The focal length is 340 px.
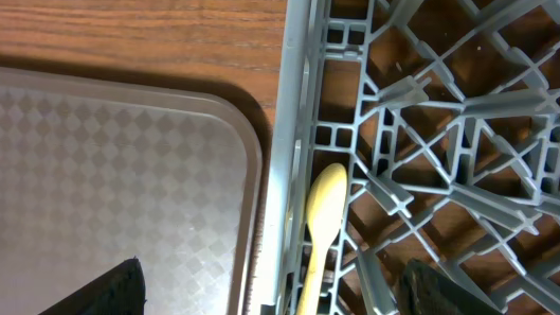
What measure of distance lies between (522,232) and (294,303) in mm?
162

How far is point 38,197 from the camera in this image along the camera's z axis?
0.277 metres

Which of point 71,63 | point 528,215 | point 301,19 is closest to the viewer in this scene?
point 301,19

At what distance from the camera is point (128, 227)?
269 mm

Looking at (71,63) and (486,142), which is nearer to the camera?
(486,142)

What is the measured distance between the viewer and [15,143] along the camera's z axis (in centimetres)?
27.6

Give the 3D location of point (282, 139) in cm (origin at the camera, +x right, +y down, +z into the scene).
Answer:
(0.1, -0.8, 15.1)

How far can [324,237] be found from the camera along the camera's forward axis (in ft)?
0.721

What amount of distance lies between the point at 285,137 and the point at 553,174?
0.586ft

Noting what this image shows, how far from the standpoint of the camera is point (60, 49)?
0.878 ft

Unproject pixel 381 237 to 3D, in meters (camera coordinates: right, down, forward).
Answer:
(0.072, 0.057, 0.246)

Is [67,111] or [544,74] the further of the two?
[67,111]

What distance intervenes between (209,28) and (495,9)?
18.1 centimetres

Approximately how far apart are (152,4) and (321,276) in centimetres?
23.1

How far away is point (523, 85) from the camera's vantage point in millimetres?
215

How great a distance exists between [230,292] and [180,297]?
4.2cm

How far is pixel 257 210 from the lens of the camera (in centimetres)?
25.4

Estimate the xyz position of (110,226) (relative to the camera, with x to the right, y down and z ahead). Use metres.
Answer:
(-0.137, 0.056, 0.271)

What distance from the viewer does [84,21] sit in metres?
0.263

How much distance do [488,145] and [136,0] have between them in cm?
26.9

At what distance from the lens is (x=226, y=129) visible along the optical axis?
0.254 meters

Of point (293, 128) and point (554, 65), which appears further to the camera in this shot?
point (554, 65)

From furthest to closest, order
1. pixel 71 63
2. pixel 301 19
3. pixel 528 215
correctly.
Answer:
pixel 71 63
pixel 528 215
pixel 301 19
